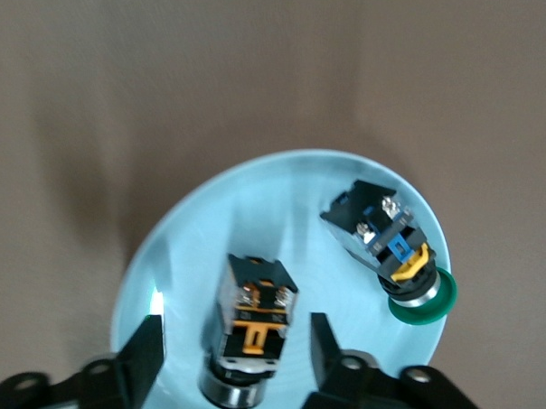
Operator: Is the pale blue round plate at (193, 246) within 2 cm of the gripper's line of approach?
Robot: no
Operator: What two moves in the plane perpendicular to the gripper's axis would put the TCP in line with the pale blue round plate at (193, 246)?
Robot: left: 2.2 cm / up: 3.6 cm
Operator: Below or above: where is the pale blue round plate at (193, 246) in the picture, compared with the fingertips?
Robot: above
